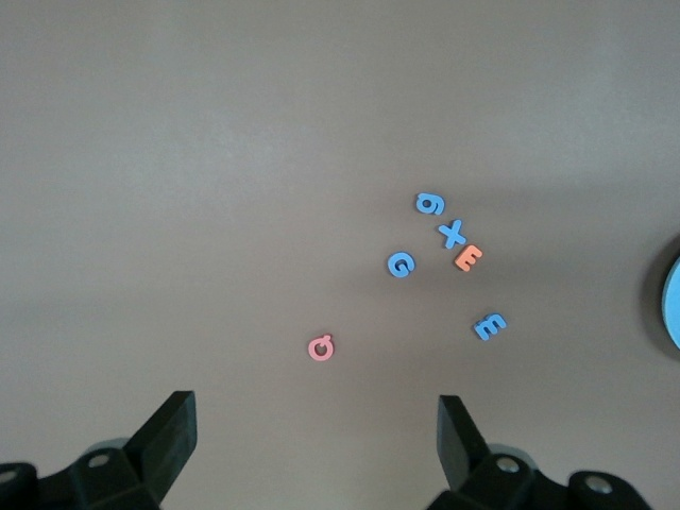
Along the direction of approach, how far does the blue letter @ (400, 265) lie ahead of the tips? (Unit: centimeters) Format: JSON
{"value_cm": 36.9}
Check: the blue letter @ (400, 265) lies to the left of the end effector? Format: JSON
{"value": false}
